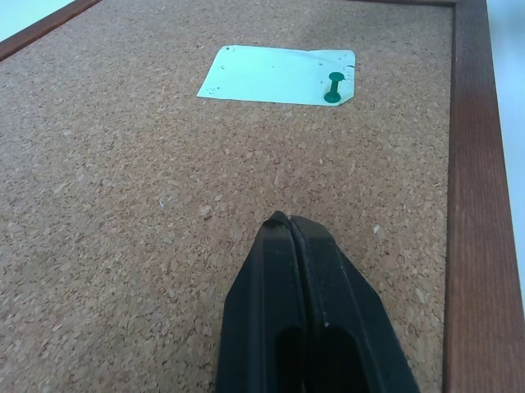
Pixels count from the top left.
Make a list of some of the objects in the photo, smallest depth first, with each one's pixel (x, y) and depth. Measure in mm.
green push pin: [332, 96]; 156 mm
light green paper: [242, 73]; 175 mm

